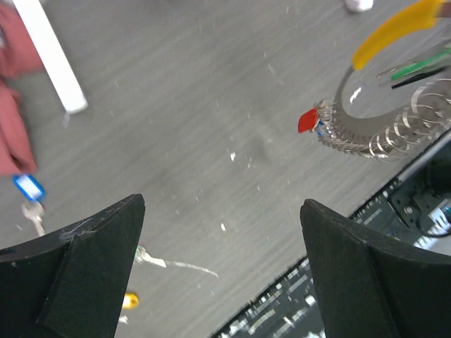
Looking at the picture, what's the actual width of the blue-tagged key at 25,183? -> Something like 0.9 inches.
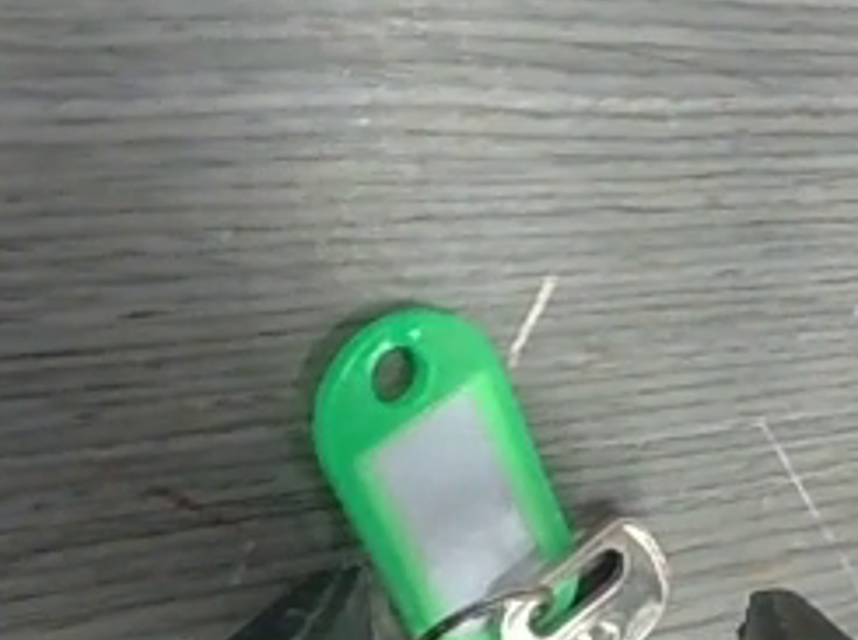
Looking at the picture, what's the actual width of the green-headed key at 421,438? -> Something like 0.8 inches.
